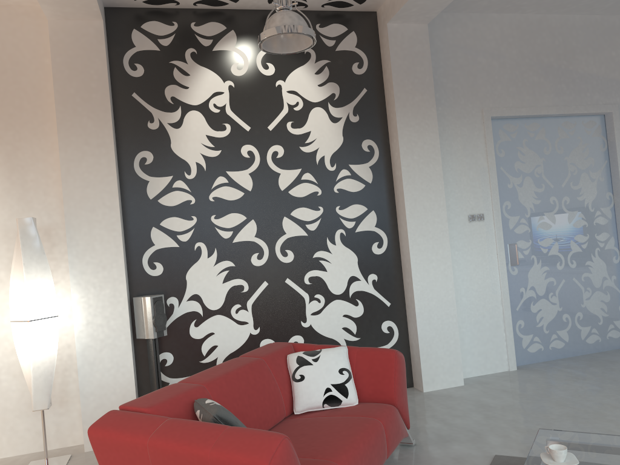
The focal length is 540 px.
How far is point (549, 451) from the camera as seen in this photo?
97.4 inches

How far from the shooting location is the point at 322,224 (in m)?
4.79

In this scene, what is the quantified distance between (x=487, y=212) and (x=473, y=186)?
0.97 ft

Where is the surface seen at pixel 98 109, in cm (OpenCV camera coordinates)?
(-165, -95, 418)

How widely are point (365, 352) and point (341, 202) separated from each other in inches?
68.2

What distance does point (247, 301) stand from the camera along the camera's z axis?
15.1ft

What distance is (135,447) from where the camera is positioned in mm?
2206

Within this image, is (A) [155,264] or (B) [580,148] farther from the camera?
(B) [580,148]

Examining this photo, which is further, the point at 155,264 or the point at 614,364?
the point at 614,364

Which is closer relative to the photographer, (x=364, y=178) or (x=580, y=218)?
(x=364, y=178)

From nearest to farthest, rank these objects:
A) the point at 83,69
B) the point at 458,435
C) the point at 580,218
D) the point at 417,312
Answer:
the point at 458,435 < the point at 83,69 < the point at 417,312 < the point at 580,218

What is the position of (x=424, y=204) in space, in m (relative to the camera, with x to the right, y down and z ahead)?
(1.03, -0.25, 4.82)

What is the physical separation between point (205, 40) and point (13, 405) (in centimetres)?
332

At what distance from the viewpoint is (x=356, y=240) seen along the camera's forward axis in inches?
191

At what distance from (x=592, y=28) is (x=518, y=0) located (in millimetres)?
1110

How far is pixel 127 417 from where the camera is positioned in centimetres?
235

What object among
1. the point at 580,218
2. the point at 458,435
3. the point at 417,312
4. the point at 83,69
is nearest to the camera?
the point at 458,435

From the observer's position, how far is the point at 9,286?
383 cm

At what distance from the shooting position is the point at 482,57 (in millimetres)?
5267

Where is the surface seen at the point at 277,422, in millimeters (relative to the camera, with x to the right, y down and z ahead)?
(-193, 1113, 3148)

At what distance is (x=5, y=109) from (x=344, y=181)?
282cm

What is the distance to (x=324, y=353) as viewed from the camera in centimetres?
343

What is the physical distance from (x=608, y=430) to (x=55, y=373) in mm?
4010
